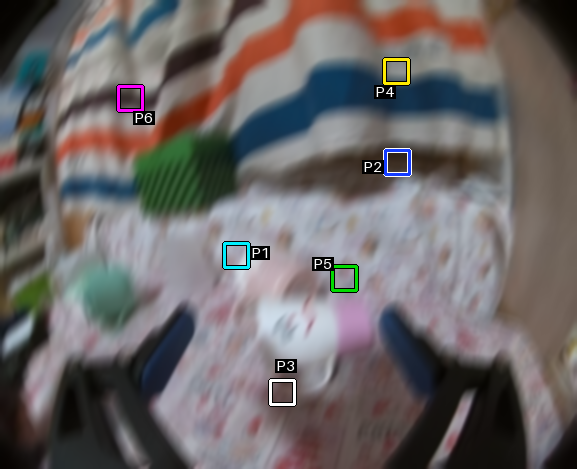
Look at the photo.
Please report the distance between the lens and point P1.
39.5 cm

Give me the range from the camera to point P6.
37.6 cm

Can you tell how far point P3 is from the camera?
16.5 cm

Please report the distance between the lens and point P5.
35.6 cm

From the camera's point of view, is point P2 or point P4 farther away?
Point P2

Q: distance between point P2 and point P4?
18.6 cm

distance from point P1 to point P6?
51.5 cm

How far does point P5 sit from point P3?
22.7 cm

